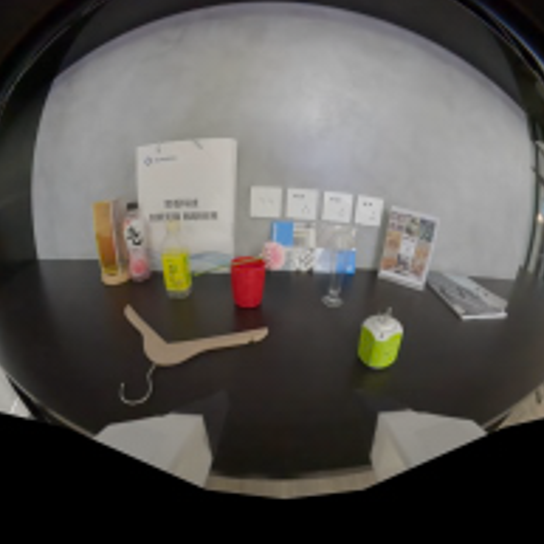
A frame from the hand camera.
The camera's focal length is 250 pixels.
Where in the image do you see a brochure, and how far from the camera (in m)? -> (410, 246), 0.622 m
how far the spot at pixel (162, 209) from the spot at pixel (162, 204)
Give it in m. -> 0.015
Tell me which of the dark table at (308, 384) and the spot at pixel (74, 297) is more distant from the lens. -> spot at pixel (74, 297)
